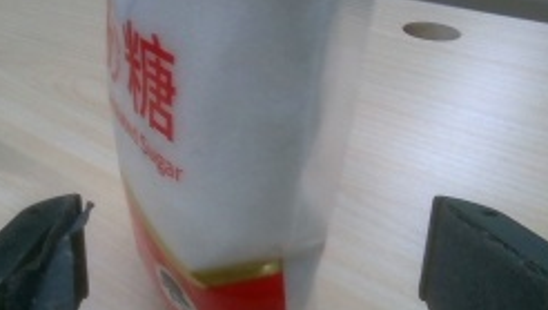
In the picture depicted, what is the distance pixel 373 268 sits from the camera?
0.221 m

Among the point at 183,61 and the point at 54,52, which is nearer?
the point at 183,61

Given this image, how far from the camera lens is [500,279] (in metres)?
0.081

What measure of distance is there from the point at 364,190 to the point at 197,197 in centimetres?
16.3

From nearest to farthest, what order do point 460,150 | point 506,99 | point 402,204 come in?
point 402,204
point 460,150
point 506,99

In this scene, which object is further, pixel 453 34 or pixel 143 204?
pixel 453 34

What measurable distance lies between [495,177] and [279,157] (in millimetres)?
212

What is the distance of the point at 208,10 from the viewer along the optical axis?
9.3 centimetres

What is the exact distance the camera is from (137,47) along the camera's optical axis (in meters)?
0.110

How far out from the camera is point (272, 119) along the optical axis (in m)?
0.102

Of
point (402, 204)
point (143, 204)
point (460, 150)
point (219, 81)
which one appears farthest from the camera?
point (460, 150)

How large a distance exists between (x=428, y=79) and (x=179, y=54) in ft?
1.016

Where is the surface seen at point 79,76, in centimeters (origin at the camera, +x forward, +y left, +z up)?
(35.9, 14.9, 6.0)

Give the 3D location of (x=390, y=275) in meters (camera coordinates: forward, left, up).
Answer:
(0.218, -0.051, -0.053)

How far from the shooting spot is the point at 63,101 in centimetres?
32.6

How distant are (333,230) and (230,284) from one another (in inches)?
4.60

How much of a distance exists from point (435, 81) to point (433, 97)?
0.025 m

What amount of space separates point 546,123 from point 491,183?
85mm

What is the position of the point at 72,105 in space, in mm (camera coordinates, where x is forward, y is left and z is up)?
(323, 140, 34)

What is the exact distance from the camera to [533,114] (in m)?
0.342

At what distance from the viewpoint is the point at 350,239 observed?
0.234m

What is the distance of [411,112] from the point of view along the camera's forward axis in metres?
0.336

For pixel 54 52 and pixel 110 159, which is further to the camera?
pixel 54 52
